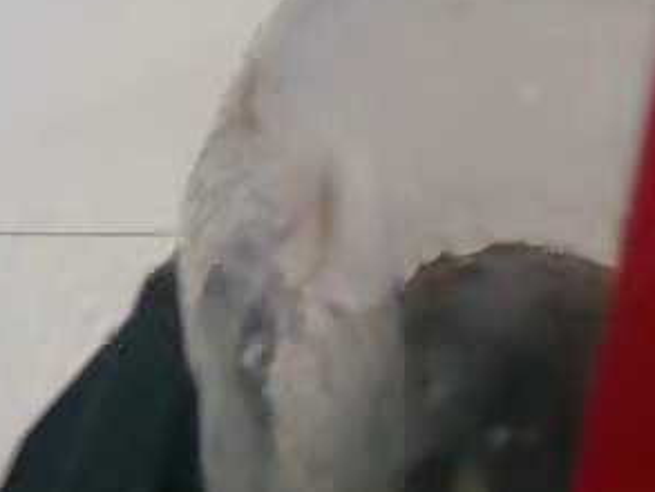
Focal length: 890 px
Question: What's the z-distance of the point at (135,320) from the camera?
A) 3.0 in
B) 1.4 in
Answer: A)

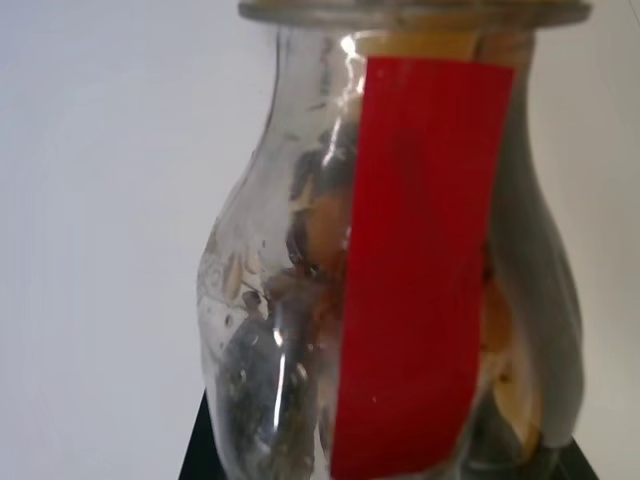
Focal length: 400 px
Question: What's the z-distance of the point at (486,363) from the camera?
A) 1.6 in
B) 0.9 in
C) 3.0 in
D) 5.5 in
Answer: C)

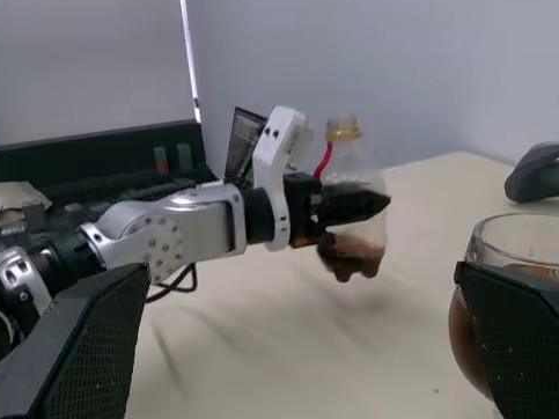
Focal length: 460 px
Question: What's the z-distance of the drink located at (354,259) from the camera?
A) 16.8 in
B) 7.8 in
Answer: A)

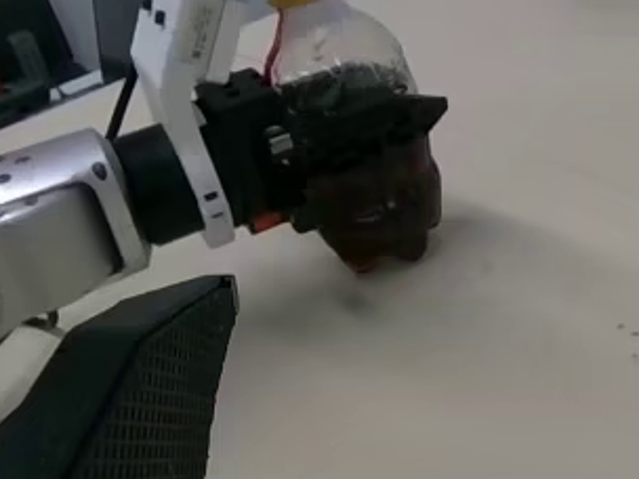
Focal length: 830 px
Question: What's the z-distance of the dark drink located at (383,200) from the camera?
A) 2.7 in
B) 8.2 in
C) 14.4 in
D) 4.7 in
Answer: C)

